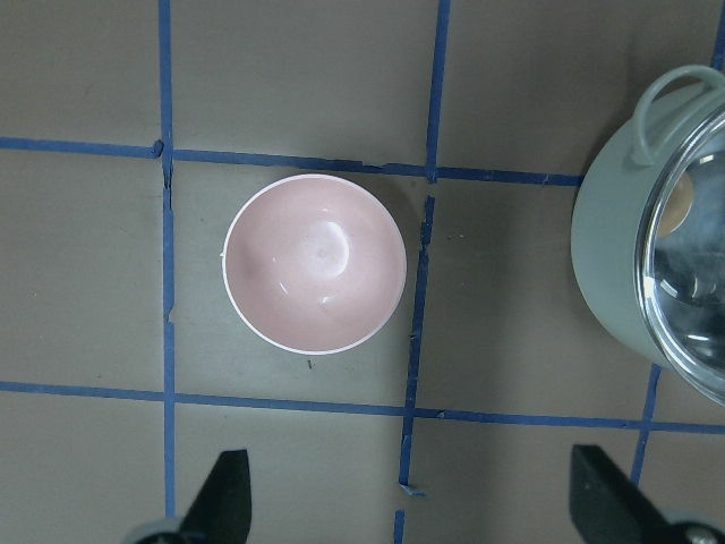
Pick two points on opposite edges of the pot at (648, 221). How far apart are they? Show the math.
Real size ≈ 20.0 cm
Edge pixels: (647, 88), (647, 358)
Apparent size = 358 - 88 = 270 px
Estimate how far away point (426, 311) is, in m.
0.504
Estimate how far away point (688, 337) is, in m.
0.446
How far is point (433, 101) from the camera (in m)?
0.464
